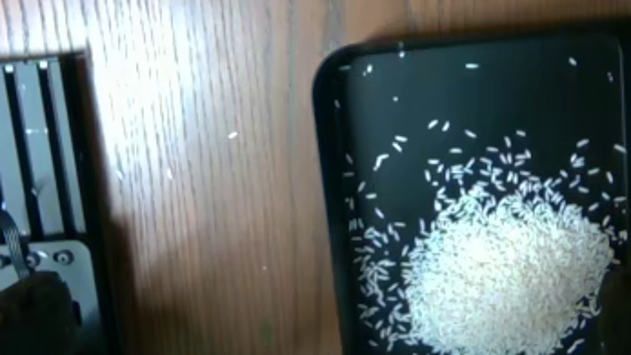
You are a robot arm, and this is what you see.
Question: sideways offset the black tray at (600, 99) vs gripper
Use cm. Leave out the unit. Positive means right.
Answer: 15.8

Question: remaining end effector advance to the black tray (cm)? Leave out the unit.
Answer: 23.6

